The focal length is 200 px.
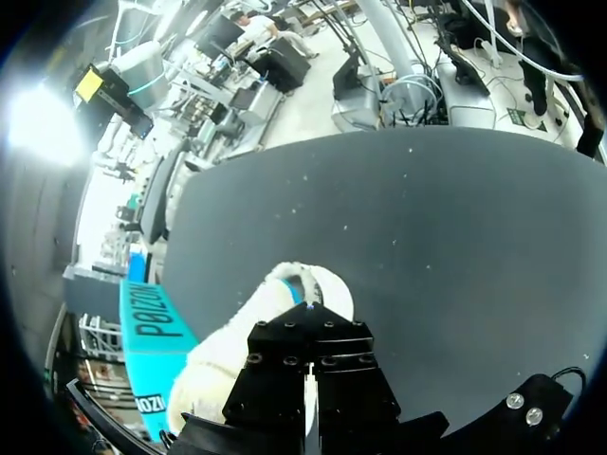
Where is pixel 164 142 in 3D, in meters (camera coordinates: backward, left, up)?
(-3.078, 3.025, 1.899)

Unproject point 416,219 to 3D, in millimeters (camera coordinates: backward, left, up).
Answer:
(-152, -91, 12)

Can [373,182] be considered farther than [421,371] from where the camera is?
Yes

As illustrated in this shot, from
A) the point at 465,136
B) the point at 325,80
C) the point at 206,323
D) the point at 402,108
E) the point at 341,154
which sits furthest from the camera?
the point at 325,80

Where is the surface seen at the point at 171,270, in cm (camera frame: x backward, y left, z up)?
(-47.6, 40.0, -10.9)

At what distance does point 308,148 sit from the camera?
25.1 cm

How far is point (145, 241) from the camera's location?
1.127 m

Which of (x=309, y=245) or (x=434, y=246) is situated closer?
(x=434, y=246)

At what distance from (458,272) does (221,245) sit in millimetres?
330

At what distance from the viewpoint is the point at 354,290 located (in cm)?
17.0

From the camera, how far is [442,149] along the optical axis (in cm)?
14.7

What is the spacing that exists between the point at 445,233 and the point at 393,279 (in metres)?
0.058

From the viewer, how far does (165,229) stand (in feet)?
3.293

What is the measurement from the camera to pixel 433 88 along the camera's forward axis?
1.949 feet

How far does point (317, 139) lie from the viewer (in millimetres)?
247

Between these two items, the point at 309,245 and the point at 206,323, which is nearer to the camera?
the point at 309,245

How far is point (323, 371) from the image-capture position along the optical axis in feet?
0.201

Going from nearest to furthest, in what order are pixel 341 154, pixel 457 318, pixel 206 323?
pixel 457 318
pixel 341 154
pixel 206 323

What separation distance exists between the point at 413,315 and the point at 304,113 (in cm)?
173.8

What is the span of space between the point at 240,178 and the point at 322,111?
4.479ft

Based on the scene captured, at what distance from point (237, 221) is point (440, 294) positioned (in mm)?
288

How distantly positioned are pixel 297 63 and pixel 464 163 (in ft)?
7.333

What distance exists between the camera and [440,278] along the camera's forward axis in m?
0.129
